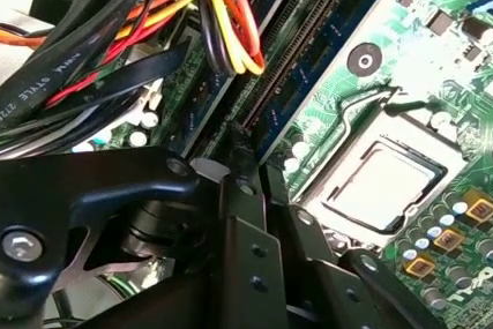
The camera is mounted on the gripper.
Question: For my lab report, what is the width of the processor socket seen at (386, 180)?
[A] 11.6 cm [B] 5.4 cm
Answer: B

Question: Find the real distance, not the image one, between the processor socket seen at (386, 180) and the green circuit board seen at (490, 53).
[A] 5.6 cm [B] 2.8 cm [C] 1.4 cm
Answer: A

